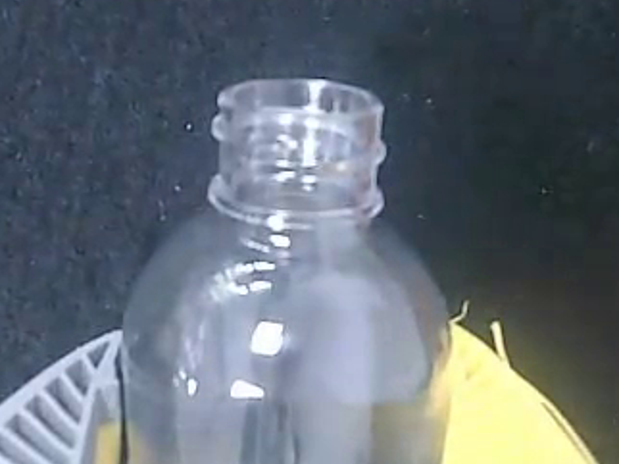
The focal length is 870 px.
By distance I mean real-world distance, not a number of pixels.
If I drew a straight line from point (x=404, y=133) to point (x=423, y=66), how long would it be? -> ~0.5 in
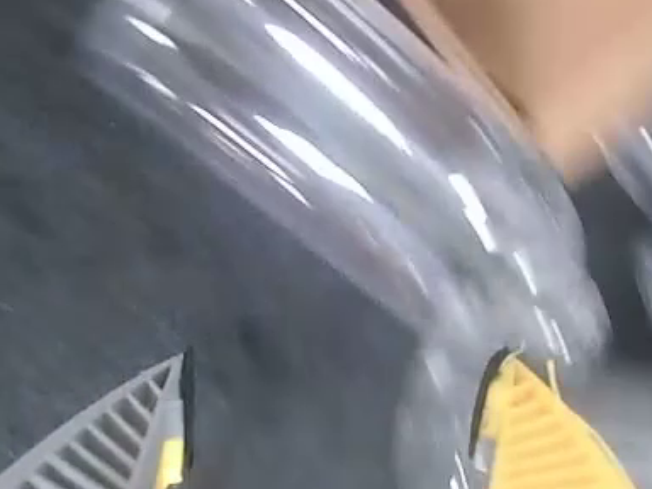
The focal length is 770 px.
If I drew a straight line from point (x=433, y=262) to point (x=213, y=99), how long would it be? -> ~2.5 in
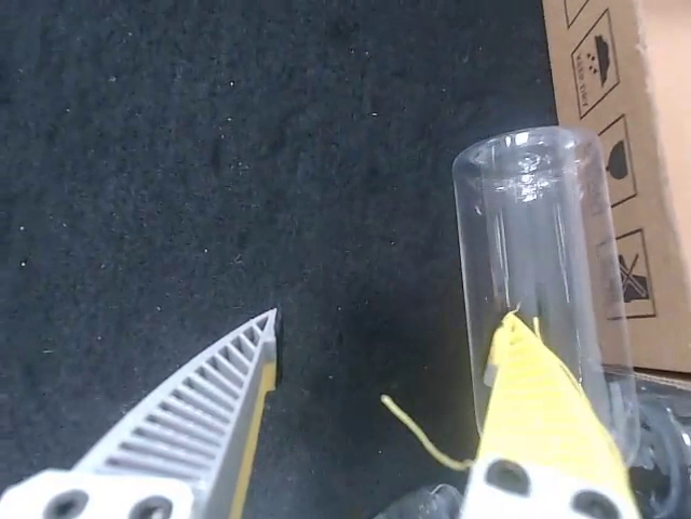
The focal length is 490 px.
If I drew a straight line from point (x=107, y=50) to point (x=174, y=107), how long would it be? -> ~1.3 in
